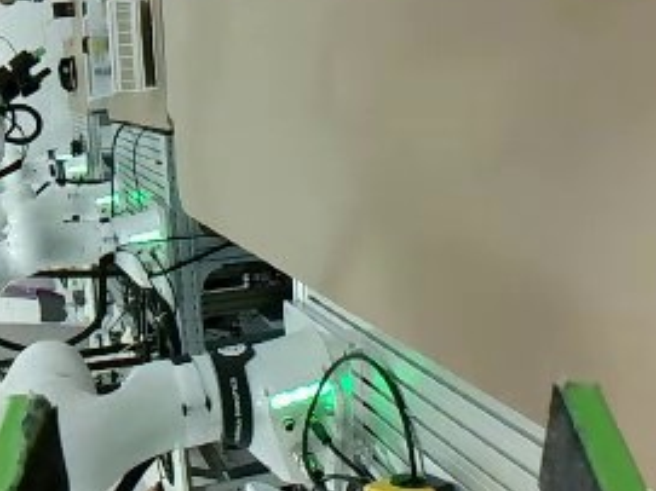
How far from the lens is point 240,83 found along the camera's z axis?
0.847 metres

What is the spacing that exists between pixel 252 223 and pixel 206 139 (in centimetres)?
20.2

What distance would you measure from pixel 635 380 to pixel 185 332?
1848 mm

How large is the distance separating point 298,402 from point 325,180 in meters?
0.439

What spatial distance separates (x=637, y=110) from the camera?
32.9 centimetres

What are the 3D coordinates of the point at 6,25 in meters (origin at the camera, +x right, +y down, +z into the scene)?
(-1.934, -1.312, 4.923)

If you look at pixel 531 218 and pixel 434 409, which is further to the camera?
pixel 434 409

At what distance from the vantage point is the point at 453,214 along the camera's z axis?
48.5 cm

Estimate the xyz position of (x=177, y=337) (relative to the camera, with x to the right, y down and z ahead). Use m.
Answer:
(-0.377, 0.235, 2.194)

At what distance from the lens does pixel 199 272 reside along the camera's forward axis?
6.821ft

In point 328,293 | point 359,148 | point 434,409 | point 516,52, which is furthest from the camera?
point 434,409

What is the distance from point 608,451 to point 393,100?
0.435 metres

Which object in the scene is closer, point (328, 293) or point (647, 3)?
point (647, 3)

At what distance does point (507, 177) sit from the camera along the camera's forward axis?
429 millimetres

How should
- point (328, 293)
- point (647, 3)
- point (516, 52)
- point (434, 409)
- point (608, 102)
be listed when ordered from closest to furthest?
point (647, 3) < point (608, 102) < point (516, 52) < point (328, 293) < point (434, 409)

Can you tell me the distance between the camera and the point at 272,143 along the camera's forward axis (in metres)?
0.779

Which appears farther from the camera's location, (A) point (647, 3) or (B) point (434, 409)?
(B) point (434, 409)

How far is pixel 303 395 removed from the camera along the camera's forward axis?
1.039m

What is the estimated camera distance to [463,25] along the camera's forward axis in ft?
1.472

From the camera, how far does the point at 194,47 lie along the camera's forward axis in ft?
3.367

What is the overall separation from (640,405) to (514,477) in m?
0.384

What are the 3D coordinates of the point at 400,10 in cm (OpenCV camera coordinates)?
(4.5, -14.0, 51.2)

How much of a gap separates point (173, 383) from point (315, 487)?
209mm
